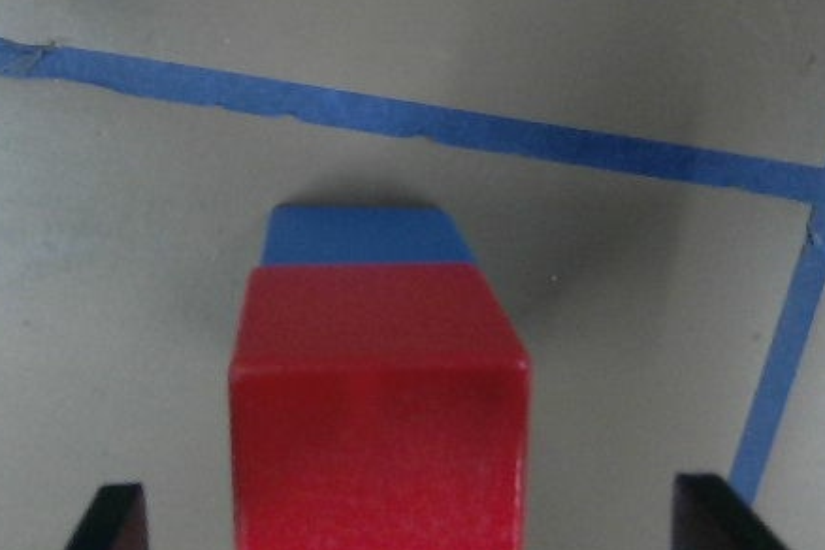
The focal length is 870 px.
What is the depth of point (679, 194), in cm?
23.8
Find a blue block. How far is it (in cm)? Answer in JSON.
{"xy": [362, 232], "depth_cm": 21.4}
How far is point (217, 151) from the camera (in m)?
0.231
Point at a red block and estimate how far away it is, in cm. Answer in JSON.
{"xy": [377, 439], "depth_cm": 14.4}
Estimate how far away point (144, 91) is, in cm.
22.6
